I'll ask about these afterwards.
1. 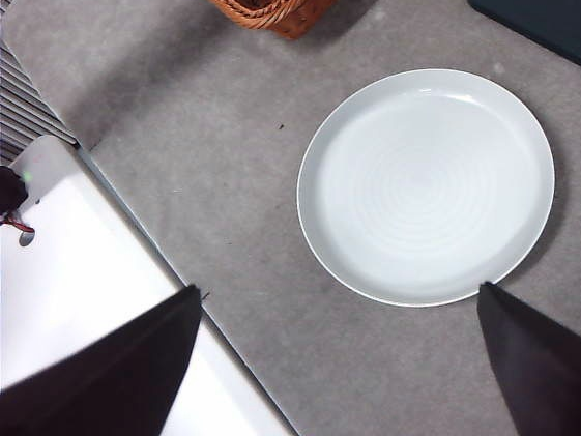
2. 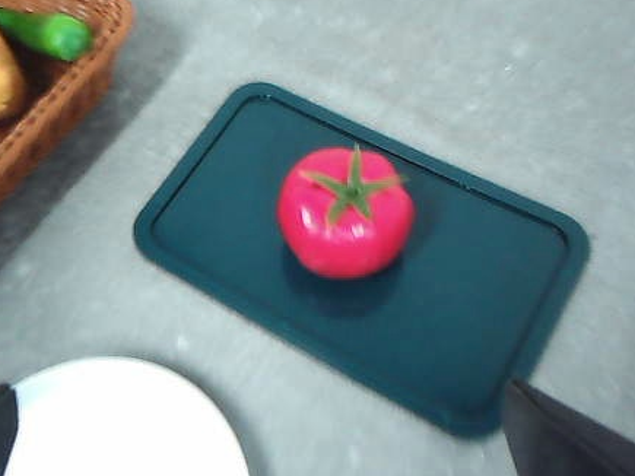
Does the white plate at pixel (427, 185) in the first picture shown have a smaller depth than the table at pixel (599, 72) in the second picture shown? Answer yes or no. yes
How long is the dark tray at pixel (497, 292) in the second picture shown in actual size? 26.6 cm
